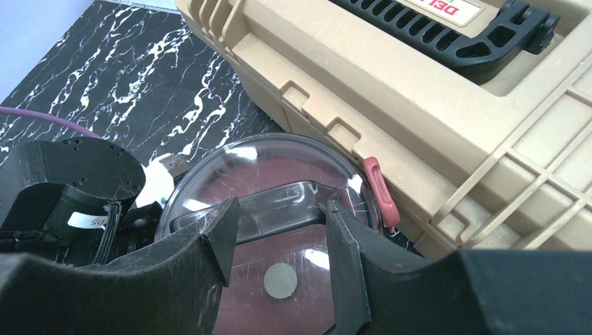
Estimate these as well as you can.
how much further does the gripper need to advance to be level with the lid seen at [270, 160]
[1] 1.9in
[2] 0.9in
1
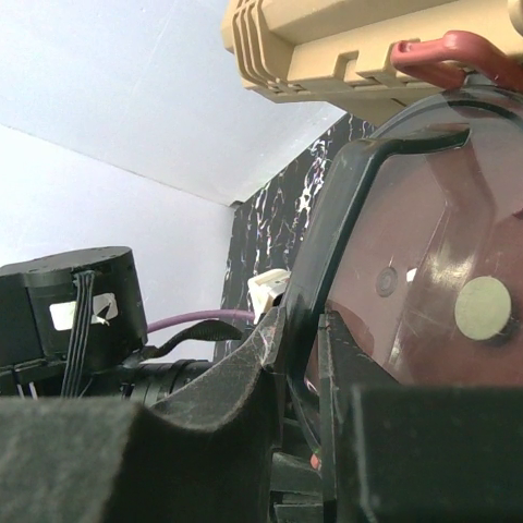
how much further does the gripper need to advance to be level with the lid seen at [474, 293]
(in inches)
0.4in.
